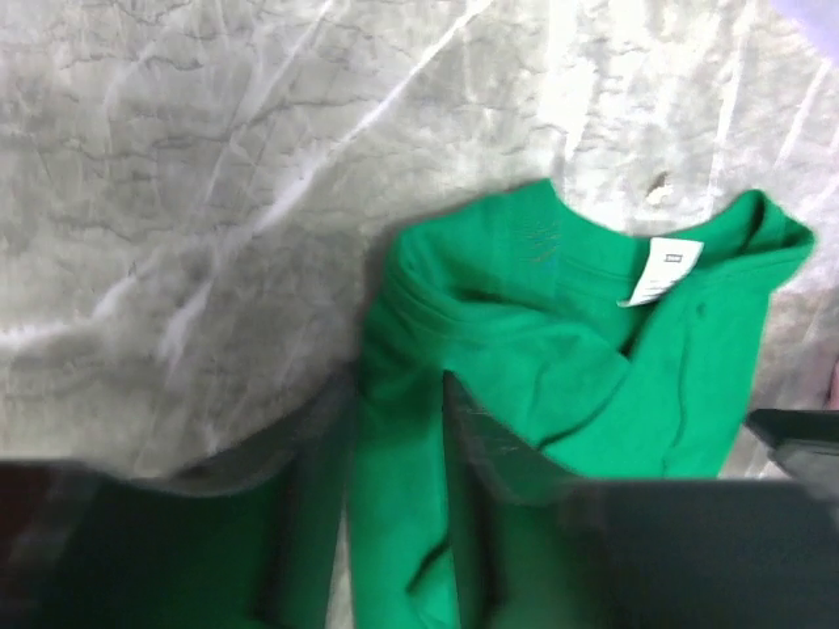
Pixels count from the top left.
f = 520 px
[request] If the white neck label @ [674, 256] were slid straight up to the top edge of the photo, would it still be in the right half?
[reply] Yes.
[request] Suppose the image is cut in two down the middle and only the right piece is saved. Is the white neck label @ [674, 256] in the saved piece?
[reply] Yes.
